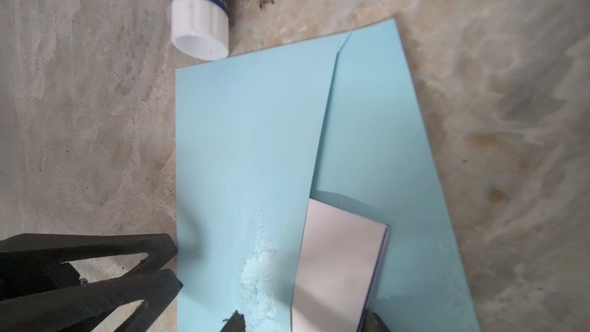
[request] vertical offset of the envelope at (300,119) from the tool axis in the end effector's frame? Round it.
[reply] 0.07 m up
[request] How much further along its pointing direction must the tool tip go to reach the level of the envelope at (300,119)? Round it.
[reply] 0.04 m
